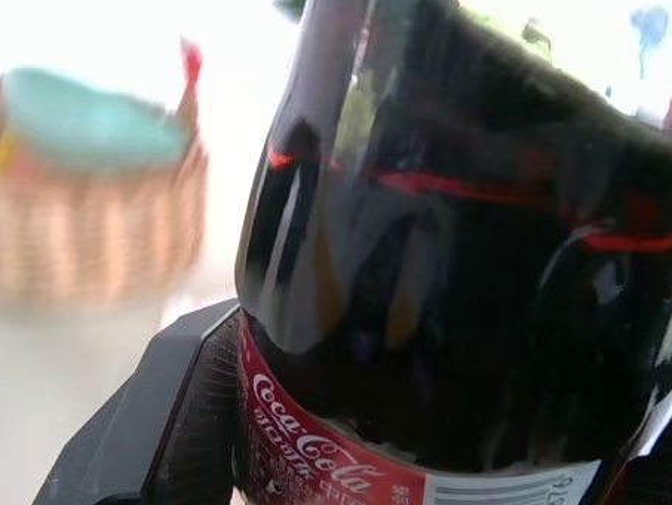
* **proximity winner point (103, 288) vs point (155, 461):** Point (155, 461).
* **farther one between point (218, 502) and point (156, 227):** Point (156, 227).
* **point (178, 233) distance from point (650, 455):** 16.4 inches.
* **d(point (376, 468), point (218, 502)):** 1.0 inches.
